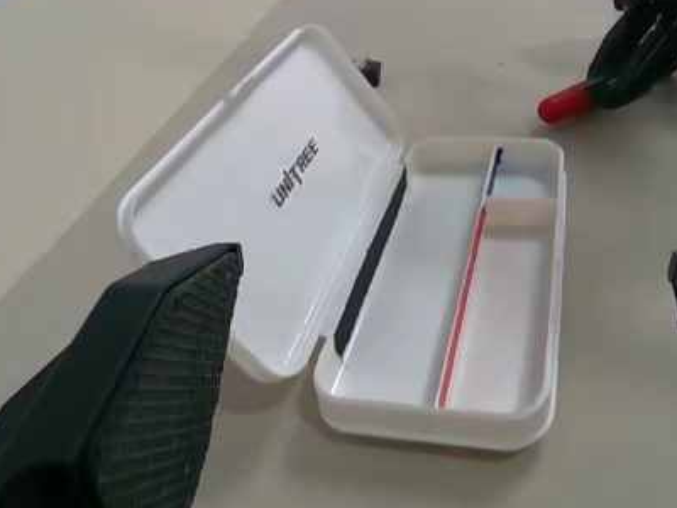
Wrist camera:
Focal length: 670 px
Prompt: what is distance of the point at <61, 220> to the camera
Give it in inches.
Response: roughly 16.0 inches

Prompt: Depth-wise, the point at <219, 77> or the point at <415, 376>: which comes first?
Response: the point at <415, 376>

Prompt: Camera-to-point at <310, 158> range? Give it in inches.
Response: roughly 12.2 inches

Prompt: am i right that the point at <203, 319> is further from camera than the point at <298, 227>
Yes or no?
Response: no

